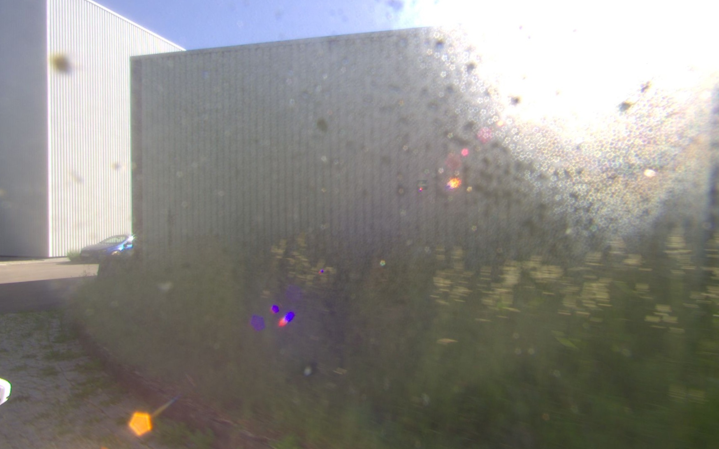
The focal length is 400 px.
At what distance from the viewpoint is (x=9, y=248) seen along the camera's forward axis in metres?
23.3

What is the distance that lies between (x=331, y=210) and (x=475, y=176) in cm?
294

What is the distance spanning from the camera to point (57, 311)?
25.3ft

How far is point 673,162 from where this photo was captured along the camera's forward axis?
6.16m

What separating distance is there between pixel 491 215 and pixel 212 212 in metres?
6.27

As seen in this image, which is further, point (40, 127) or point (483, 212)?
point (40, 127)

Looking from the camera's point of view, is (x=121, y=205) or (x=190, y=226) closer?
(x=190, y=226)

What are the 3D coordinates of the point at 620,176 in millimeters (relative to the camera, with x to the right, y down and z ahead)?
(4213, -745, 6427)

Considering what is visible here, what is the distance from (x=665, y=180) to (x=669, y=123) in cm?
85

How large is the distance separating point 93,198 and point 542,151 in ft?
83.6

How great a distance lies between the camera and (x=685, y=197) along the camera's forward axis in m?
6.10

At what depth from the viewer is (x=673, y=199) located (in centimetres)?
618

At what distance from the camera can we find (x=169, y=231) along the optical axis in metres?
10.0

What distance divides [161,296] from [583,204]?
262 inches

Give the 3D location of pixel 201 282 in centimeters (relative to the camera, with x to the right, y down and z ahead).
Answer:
(-200, 71, 517)

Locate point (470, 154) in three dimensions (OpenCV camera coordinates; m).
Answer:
(2.01, -1.22, 7.28)

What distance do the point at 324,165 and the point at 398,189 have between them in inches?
66.7

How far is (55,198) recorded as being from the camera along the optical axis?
22158 mm

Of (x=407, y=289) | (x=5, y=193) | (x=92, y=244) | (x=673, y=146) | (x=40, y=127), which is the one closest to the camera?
(x=407, y=289)

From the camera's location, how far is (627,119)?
20.9 feet

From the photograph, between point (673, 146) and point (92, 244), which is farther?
point (92, 244)

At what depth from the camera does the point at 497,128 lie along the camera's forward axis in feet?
23.4

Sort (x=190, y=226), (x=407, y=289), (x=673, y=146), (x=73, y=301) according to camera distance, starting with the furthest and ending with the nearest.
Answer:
(x=190, y=226)
(x=73, y=301)
(x=673, y=146)
(x=407, y=289)
